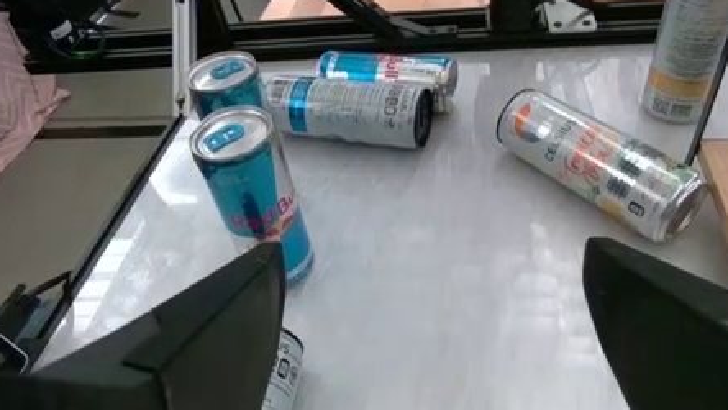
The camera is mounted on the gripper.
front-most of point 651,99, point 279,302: Point 279,302
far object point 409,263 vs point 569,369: Point 409,263
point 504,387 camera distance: 326 millimetres
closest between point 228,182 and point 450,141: Point 228,182
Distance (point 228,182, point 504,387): 209 millimetres
